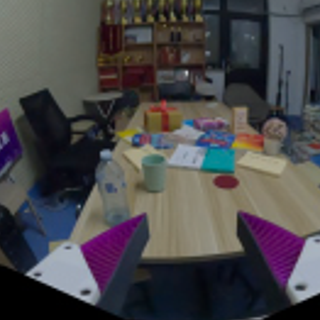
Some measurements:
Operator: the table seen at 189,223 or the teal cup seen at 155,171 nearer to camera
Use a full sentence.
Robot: Of the table seen at 189,223 and the teal cup seen at 155,171, nearest the camera position is the table.
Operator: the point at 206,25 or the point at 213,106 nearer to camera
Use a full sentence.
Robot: Of the point at 206,25 and the point at 213,106, nearest the camera position is the point at 213,106.
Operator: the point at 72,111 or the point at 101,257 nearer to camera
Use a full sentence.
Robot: Of the point at 72,111 and the point at 101,257, nearest the camera position is the point at 101,257.
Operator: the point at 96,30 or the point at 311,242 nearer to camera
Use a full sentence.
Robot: Of the point at 96,30 and the point at 311,242, nearest the camera position is the point at 311,242.
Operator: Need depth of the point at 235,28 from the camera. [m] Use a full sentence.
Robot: Relative to the camera, the point at 235,28 sits at a depth of 3.25 m.
